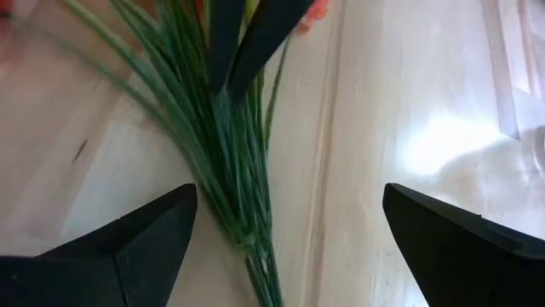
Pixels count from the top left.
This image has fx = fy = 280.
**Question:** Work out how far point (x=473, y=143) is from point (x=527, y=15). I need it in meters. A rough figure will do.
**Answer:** 0.20

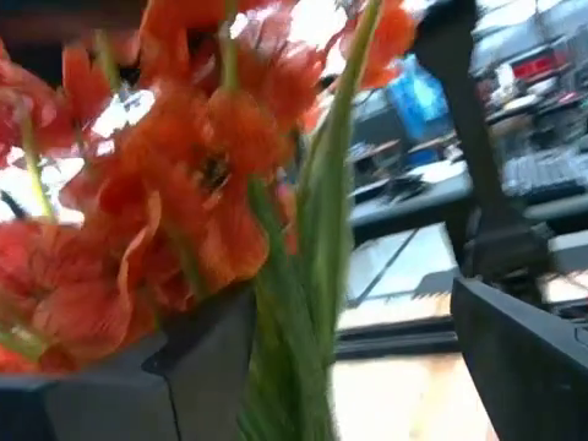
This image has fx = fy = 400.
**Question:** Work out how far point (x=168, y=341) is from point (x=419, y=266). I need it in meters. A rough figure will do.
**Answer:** 3.44

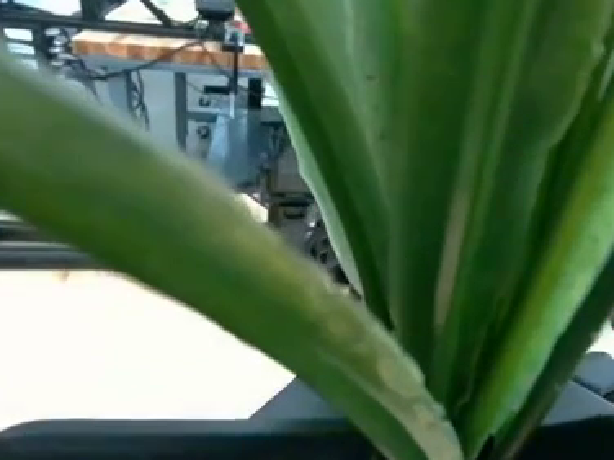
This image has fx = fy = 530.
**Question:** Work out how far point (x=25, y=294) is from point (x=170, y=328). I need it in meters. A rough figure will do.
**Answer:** 0.16

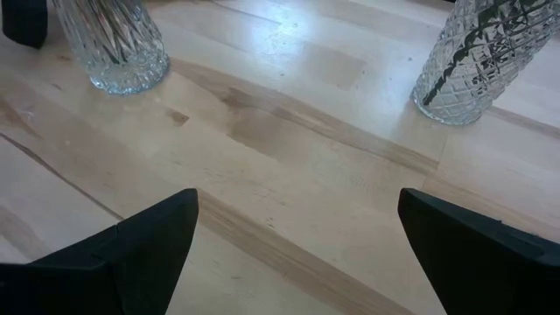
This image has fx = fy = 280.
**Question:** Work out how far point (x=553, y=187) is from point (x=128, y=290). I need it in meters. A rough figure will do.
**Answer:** 0.25

